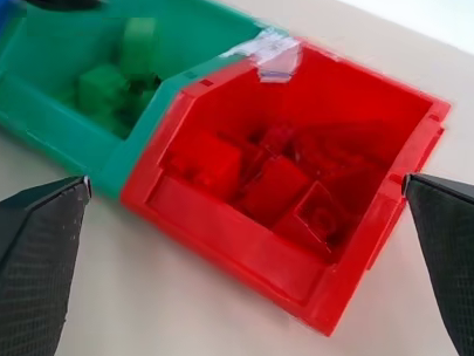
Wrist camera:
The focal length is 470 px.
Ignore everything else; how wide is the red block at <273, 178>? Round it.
0.12 m.
